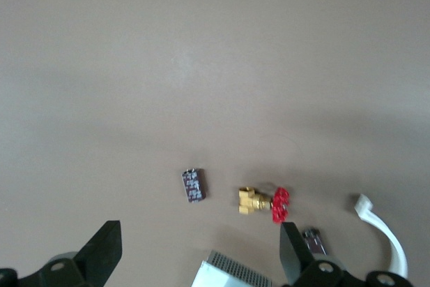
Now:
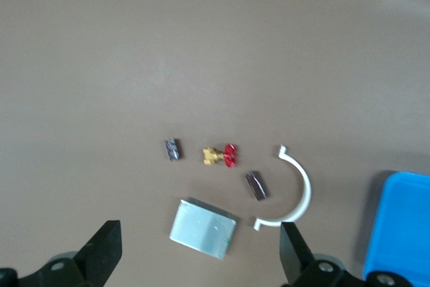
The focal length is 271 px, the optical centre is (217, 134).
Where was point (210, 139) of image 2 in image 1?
[251, 174]
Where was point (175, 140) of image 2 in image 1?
[198, 171]
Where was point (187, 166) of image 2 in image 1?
[212, 210]
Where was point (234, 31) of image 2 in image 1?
[302, 7]
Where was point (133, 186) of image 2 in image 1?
[136, 226]
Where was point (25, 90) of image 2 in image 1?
out of view
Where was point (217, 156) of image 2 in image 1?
[260, 204]
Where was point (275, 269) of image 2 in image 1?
out of view
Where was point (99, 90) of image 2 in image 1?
[93, 90]
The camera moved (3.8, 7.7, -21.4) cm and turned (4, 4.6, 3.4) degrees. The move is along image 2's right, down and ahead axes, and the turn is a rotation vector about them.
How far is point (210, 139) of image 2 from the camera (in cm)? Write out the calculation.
Match in image 1: (251, 174)
Lens distortion: small
Without the rotation = (251, 174) rotated by (-4, -4.6, -3.4) degrees = (232, 192)
Parallax in y = 192 - 139 = 53 px
Pixels from centre = 192 - 134 = 58 px
Depth = (focal length * move down - pixels from centre * move ahead) / parallax = (271 * 7.7 - 58 * (-21.4)) / 53 = (2086.7 - (-1241.2)) / 53 = 3327.9 / 53 = 62.8 cm
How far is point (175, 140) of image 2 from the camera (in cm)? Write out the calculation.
Match in image 1: (198, 171)
Lens distortion: small
Without the rotation = (198, 171) rotated by (-4, -4.6, -3.4) degrees = (178, 193)
Parallax in y = 193 - 140 = 53 px
Pixels from centre = 193 - 134 = 59 px
Depth = (focal length * move down - pixels from centre * move ahead) / parallax = (271 * 7.7 - 59 * (-21.4)) / 53 = (2086.7 - (-1262.6)) / 53 = 3349.3 / 53 = 63.2 cm
